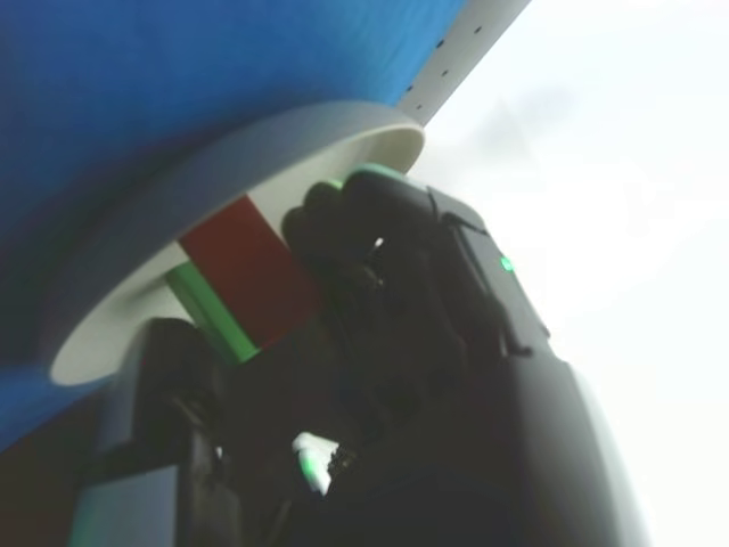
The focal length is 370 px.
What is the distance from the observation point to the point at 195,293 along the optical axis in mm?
192
